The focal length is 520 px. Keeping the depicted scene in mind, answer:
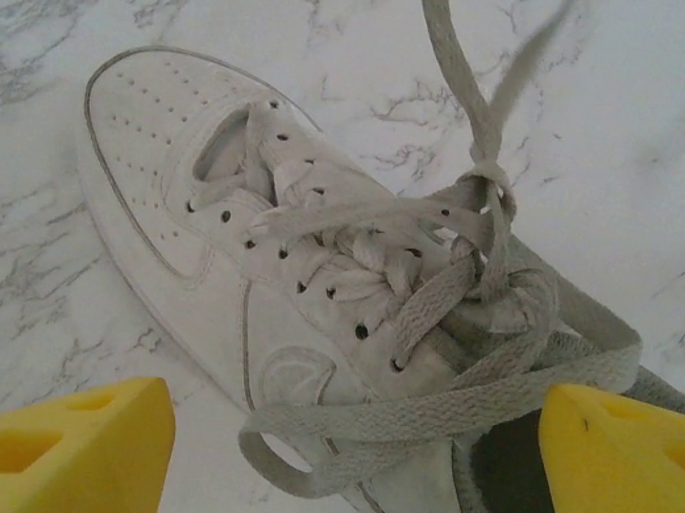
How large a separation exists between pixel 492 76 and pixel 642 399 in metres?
0.180

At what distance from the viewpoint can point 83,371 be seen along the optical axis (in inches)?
8.36

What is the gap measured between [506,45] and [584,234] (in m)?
0.106

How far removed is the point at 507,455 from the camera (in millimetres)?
118

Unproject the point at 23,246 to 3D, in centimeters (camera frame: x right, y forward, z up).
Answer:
(-14.2, 22.9, 0.4)

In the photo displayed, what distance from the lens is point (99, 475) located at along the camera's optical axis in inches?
2.82

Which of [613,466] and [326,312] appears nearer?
[613,466]

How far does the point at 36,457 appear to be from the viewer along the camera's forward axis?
0.074 m

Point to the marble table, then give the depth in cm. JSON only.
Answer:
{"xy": [669, 95], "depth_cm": 24.8}

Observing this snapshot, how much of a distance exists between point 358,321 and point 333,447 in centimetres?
3.6

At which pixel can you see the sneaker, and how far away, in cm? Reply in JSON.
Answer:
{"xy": [183, 146], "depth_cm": 16.9}

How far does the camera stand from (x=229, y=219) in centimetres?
16.1

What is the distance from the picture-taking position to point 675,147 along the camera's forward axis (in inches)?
9.42

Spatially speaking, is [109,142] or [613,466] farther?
[109,142]

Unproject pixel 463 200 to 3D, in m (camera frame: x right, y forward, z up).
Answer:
(0.027, 0.115, 0.013)

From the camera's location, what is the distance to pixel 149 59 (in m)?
0.196

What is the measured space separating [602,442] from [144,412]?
0.232 feet

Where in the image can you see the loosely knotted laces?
(460, 265)

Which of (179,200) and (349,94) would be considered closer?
(179,200)

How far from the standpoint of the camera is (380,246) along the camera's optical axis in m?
0.123
